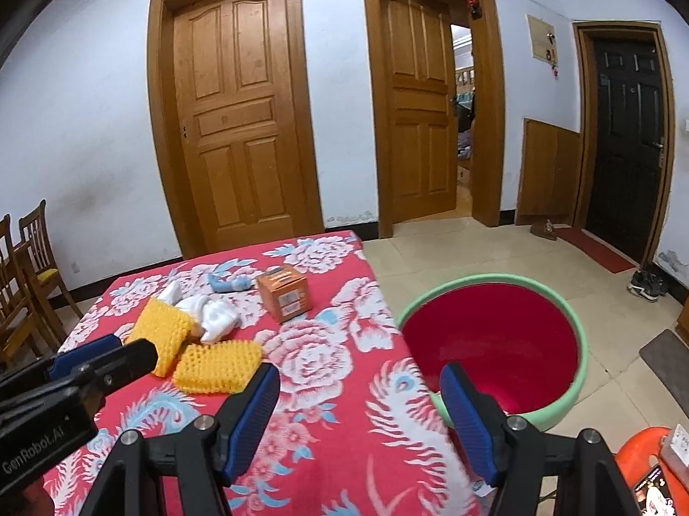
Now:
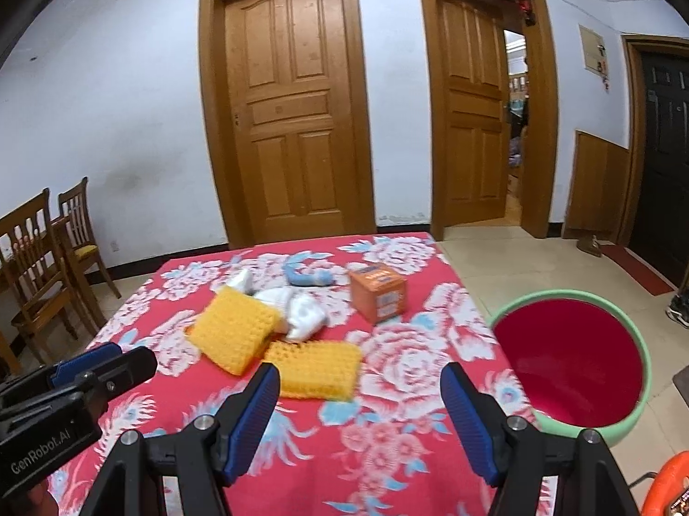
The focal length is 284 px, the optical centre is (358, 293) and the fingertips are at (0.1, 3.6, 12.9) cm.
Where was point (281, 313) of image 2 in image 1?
[195, 319]
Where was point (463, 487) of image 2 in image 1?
[346, 475]
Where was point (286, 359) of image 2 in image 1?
[198, 360]
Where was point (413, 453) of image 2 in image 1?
[301, 440]
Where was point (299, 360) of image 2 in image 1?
[208, 360]
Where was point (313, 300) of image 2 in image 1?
[227, 305]
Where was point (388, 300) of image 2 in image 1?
[290, 299]
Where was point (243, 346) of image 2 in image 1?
[164, 351]
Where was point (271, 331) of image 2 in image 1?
[187, 335]
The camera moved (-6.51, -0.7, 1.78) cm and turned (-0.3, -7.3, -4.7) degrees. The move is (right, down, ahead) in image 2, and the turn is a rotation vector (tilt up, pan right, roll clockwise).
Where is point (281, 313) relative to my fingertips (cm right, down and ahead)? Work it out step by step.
In image 1: (195, 319)
Lens distortion: too large to triangulate
Depth ≈ 26.4 cm
Right of the camera = (x − centre x) × depth / focal length = (281 − 358) × 26.4 / 284 = -7.2 cm
Down from the camera = (y − centre y) × depth / focal length = (313 − 293) × 26.4 / 284 = 1.9 cm
Offset = (right, down, depth) − fingertips = (-7.2, 1.9, 26.4) − (0.1, 3.6, 12.9) = (-7.3, -1.7, 13.5) cm
Between the fingers? no
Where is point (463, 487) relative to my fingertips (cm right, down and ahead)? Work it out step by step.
In image 1: (346, 475)
Lens distortion: too large to triangulate
Depth ≈ 14.3 cm
Right of the camera ≈ 6.8 cm
Down from the camera ≈ 12.6 cm
Offset = (right, down, depth) − fingertips = (6.8, 12.6, 14.3) − (0.1, 3.6, 12.9) = (6.7, 9.0, 1.4) cm
Between the fingers? no
